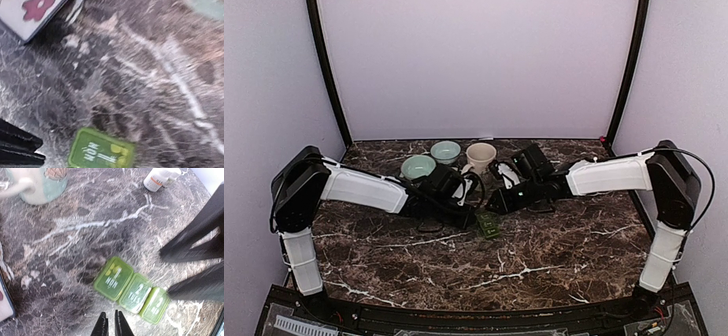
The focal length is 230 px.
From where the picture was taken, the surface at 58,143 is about 176 millimeters away.
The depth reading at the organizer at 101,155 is 141 millimeters.
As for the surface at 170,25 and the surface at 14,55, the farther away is the surface at 14,55.
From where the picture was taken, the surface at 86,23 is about 192 millimeters away.
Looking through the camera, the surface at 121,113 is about 169 millimeters away.
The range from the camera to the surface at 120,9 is 186 millimeters.
